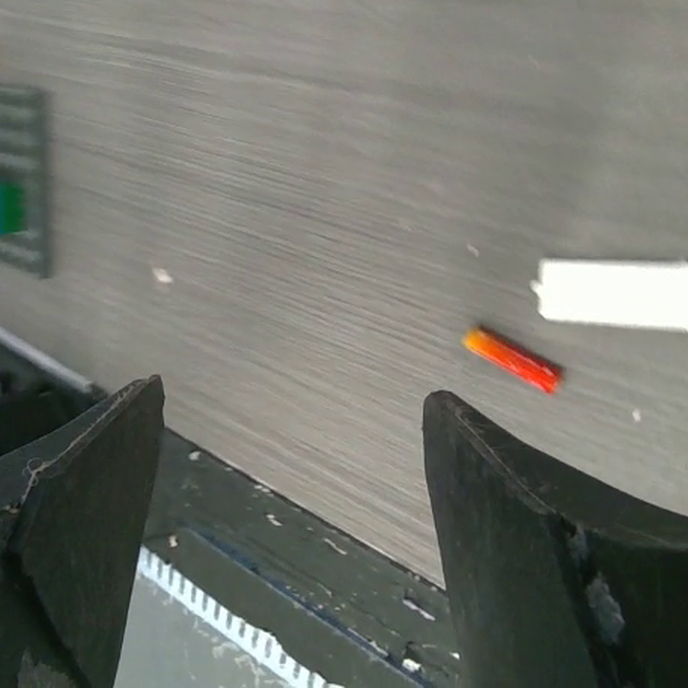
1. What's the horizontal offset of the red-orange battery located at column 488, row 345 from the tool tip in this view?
That's 8.3 centimeters to the right.
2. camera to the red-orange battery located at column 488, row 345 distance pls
The camera is 28.4 centimeters from the red-orange battery located at column 488, row 345.
